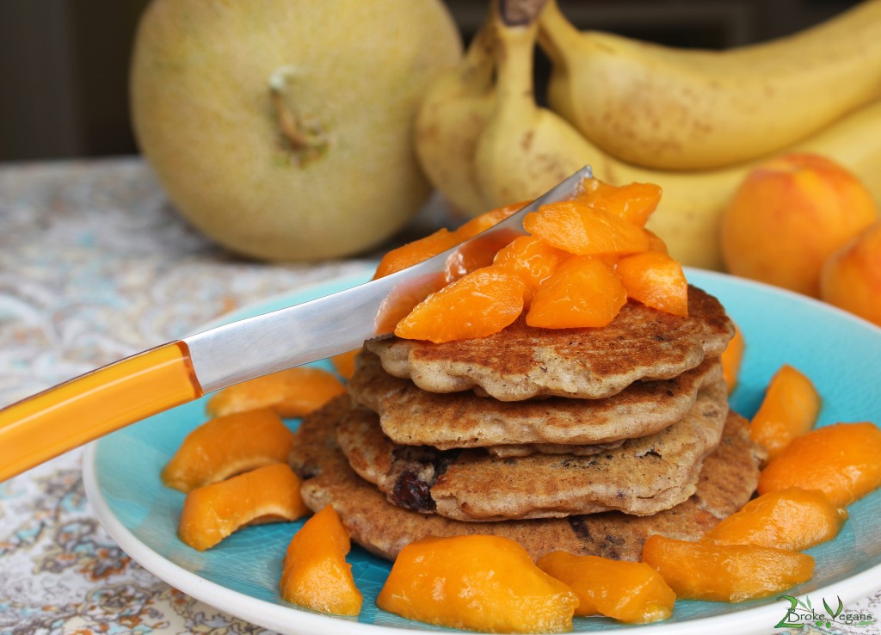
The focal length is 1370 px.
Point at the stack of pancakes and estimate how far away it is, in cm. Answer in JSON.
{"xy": [539, 435], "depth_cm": 29.5}
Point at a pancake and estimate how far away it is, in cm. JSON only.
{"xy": [534, 536], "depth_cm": 30.1}
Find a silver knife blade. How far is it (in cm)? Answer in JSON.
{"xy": [337, 313], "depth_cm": 30.3}
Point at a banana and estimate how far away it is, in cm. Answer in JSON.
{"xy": [522, 129], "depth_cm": 45.7}
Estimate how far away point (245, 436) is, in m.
0.344
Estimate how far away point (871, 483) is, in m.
0.311
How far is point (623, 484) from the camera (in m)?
0.297
